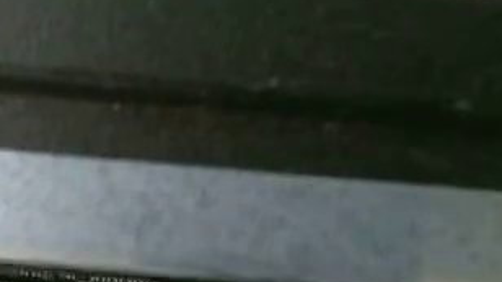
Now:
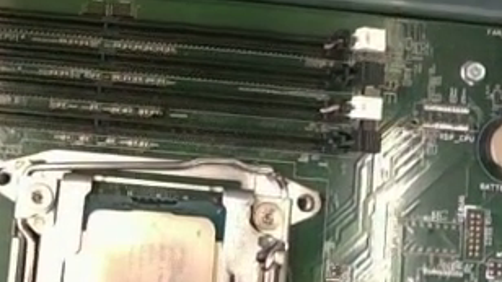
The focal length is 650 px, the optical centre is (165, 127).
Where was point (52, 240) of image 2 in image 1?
out of view
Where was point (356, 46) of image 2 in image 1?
hidden
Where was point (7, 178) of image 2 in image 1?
out of view
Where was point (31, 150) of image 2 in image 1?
out of view
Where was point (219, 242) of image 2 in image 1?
out of view
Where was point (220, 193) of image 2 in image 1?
out of view
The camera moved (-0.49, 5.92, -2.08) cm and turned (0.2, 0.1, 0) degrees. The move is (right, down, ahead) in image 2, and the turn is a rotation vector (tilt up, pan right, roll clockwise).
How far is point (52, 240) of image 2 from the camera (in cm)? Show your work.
Same point in image 1: out of view, so can't triangulate
Depth: about 19.2 cm
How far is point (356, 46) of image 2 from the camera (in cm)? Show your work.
Same point in image 1: hidden, so can't triangulate
Depth: about 19.3 cm
